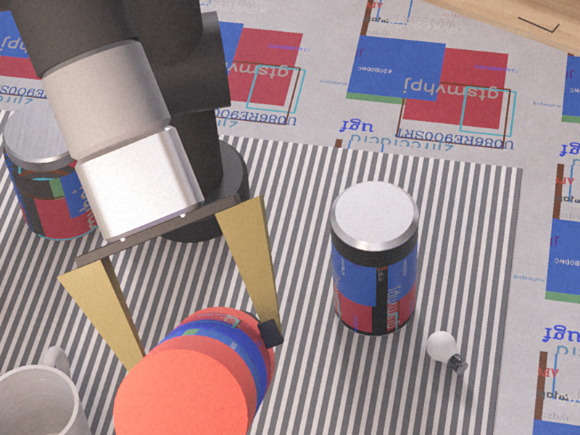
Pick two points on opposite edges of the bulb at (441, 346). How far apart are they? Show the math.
Physical size ≈ 3.5 cm
Edge pixels: (434, 333), (456, 372)
Size in the image = sqrt((456 - 434)^2 + (372 - 333)^2) = 45 px
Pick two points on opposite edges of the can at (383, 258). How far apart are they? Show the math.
Physical size ≈ 6.4 cm
Edge pixels: (332, 258), (417, 258)
Size in the image = 417 - 332 = 85 px
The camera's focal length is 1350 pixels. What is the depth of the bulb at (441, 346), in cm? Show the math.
Distance from the camera = focal length * physical size / size in the image = 1350 * 3.5 / 45 = 105.0 cm
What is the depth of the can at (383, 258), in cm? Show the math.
Distance from the camera = focal length * physical size / size in the image = 1350 * 6.4 / 85 = 101.6 cm
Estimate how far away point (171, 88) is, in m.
1.010
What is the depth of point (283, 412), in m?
1.036
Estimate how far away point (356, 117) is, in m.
2.328
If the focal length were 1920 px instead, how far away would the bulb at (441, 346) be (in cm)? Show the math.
Distance from the camera = focal length * physical size / size in the image = 1920 * 3.5 / 45 = 149.3 cm
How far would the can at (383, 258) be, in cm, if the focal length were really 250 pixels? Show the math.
Distance from the camera = focal length * physical size / size in the image = 250 * 6.4 / 85 = 18.8 cm
